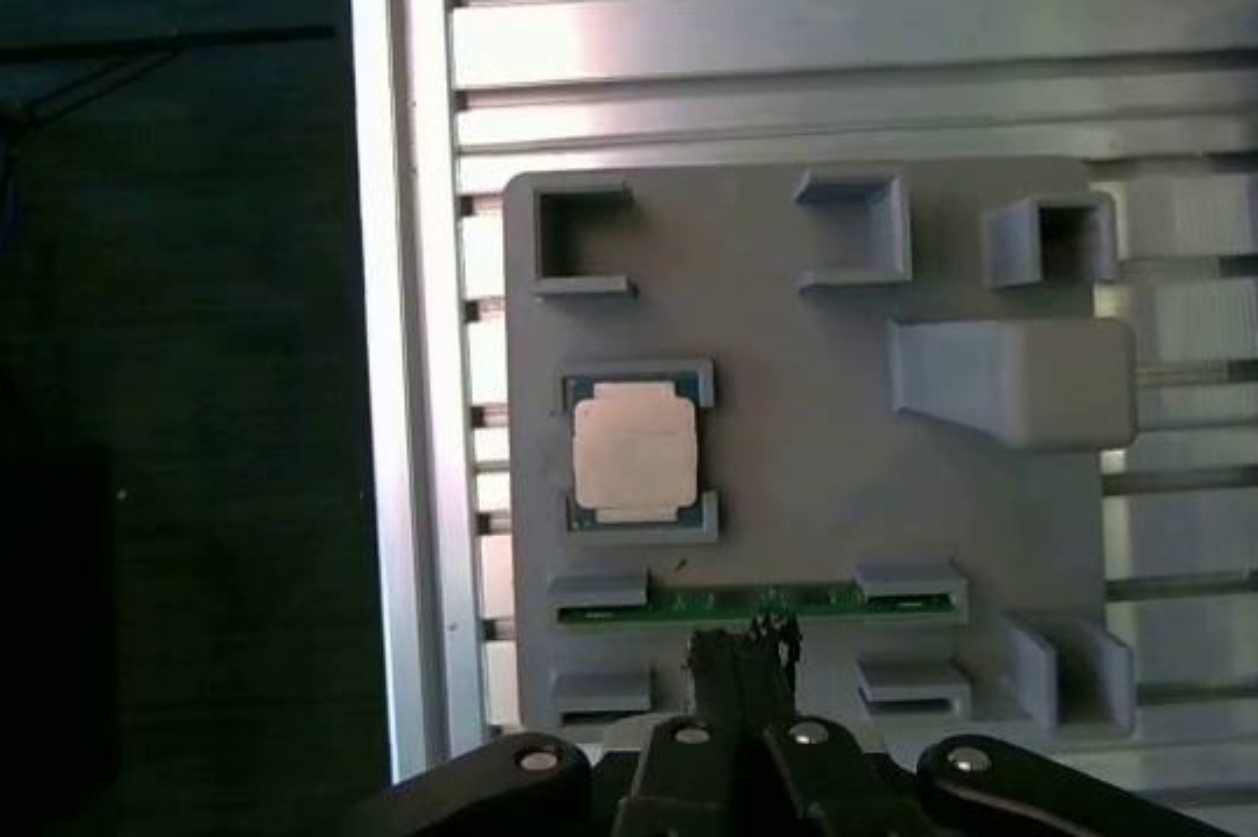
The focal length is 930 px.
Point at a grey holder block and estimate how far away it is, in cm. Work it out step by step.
Pixel: (1039, 382)
Edges: (1010, 322), (1014, 446)
Size in the image = √((1014 − 1010)² + (446 − 322)²) = 124 px
Physical size ≈ 2.8 cm
Distance from the camera = focal length × physical size / size in the image = 930 × 2.8 / 124 = 21.0 cm
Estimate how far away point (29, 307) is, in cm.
118.6
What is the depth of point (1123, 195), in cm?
35.1
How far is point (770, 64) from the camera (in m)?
0.352
